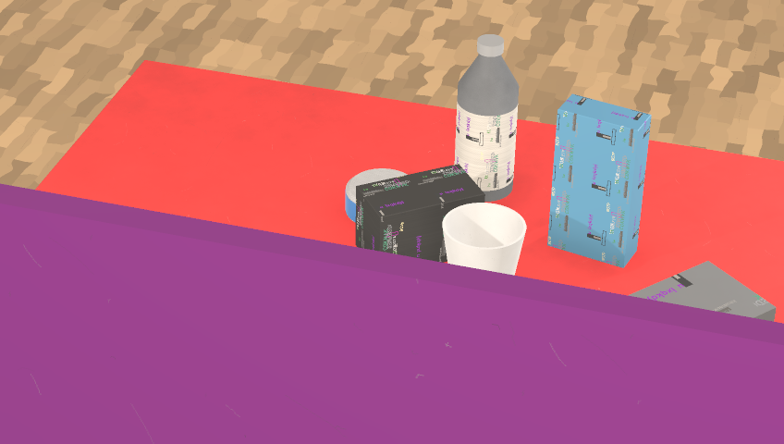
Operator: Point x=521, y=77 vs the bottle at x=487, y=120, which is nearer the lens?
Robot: the bottle at x=487, y=120
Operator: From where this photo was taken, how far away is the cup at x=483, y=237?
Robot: around 1.99 m
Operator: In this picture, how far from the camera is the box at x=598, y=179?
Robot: around 1.98 m
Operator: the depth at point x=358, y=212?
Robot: around 2.02 m
